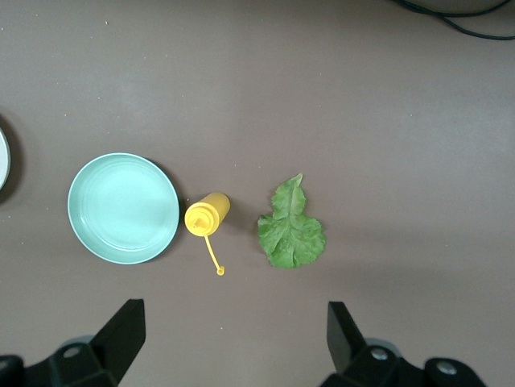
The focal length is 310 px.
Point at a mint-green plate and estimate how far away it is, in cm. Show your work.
Position in the image: (122, 197)
Edges: (67, 208), (179, 208)
Size in the image = 179 - 67 = 112 px
Real size: about 19.7 cm
Distance = focal length * real size / size in the image = 310 * 19.7 / 112 = 54.5 cm
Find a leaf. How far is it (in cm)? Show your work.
Position in the image: (292, 238)
Edges: (275, 194), (302, 264)
Size in the image = sqrt((302 - 275)^2 + (264 - 194)^2) = 75 px
Real size: about 13.8 cm
Distance = focal length * real size / size in the image = 310 * 13.8 / 75 = 57.0 cm
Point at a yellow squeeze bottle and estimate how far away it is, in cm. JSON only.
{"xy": [206, 214], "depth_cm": 41.3}
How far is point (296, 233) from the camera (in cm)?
55.7
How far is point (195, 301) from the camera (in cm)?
59.0
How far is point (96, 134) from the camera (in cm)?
55.1
